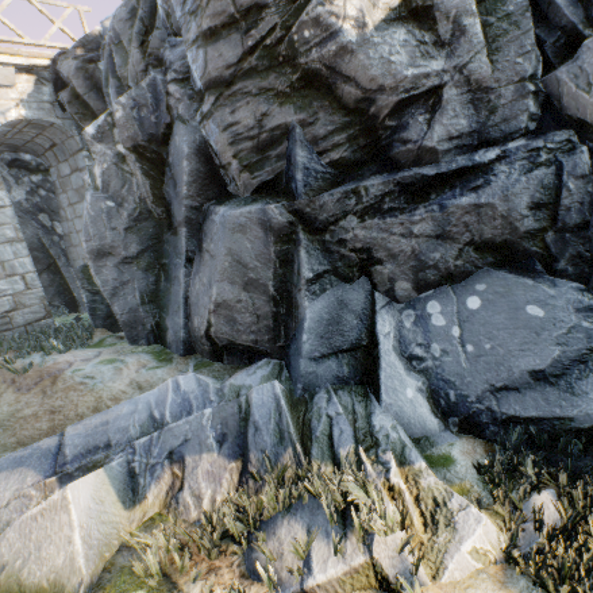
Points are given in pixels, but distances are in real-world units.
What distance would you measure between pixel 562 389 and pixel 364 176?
3781mm

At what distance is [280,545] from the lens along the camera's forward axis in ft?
12.1

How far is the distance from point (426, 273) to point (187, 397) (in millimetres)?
3855

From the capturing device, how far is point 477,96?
5.56 m

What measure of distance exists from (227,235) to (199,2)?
3.38 m

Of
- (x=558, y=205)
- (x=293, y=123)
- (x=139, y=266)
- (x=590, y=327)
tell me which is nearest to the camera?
(x=590, y=327)

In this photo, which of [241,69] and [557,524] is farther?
[241,69]

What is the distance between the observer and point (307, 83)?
20.4 feet

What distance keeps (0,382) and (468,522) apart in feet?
27.2

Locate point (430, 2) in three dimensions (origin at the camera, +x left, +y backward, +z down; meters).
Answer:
(-1.73, -5.44, -3.76)

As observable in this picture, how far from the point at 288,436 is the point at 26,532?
2.52 meters

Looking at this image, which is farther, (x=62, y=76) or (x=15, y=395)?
(x=62, y=76)

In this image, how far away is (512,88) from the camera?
5398mm

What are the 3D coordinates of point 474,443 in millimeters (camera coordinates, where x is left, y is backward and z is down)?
(-2036, -4714, 1672)

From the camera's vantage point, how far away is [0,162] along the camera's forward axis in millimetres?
13485

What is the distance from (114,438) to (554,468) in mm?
5326

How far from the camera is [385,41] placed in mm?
5548

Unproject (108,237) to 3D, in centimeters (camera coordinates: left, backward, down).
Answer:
(361, -883, -115)

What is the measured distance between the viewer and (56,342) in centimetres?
923

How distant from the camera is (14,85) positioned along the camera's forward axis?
10.4 meters

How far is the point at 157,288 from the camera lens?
8676mm

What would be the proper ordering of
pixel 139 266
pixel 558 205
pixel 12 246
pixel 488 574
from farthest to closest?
pixel 12 246
pixel 139 266
pixel 558 205
pixel 488 574

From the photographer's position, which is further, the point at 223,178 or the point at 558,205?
the point at 223,178
